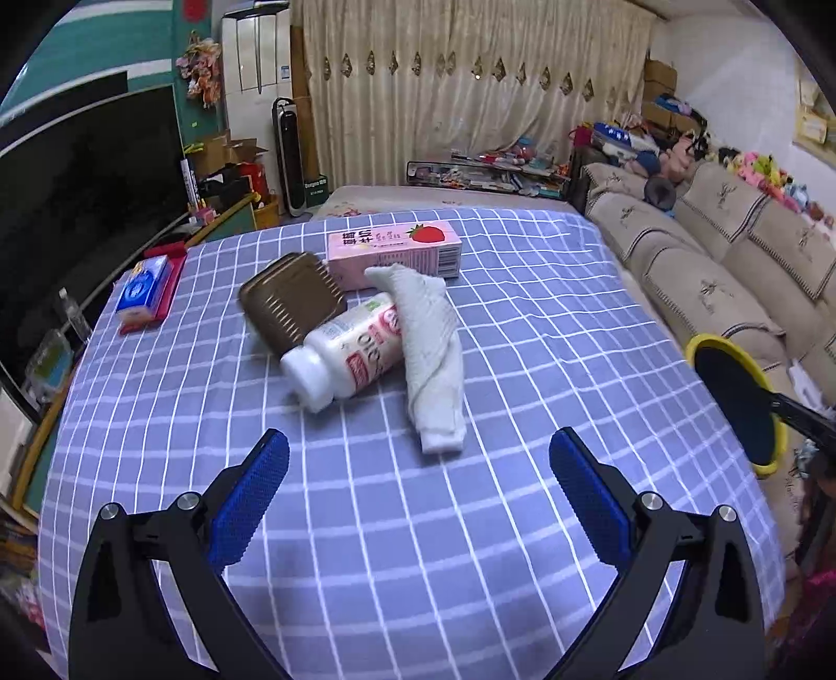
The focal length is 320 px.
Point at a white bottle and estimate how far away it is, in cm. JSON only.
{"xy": [358, 346], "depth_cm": 18.6}
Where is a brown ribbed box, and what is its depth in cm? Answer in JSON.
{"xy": [294, 296], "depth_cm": 20.6}
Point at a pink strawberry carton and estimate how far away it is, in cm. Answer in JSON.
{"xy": [428, 249], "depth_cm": 27.6}
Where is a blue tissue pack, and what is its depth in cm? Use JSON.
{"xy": [140, 296], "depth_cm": 24.6}
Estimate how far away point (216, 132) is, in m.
1.624
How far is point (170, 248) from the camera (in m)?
0.296
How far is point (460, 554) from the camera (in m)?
0.138
